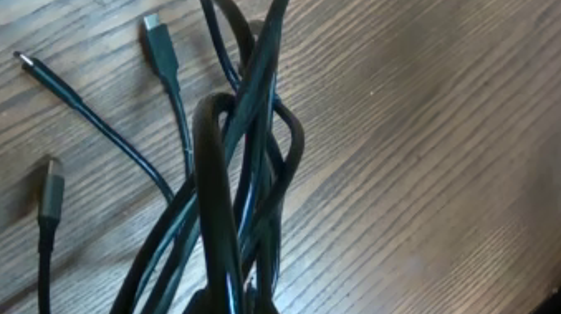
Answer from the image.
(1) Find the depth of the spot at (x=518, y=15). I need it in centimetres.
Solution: 36.4 centimetres
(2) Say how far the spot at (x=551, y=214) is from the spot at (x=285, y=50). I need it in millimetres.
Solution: 253 millimetres
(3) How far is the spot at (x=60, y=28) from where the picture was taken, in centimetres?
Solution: 24.3 centimetres
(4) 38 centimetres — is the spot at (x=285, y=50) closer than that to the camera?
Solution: yes
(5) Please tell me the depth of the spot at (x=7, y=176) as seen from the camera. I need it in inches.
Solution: 9.7 inches
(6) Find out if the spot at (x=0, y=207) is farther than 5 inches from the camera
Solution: yes
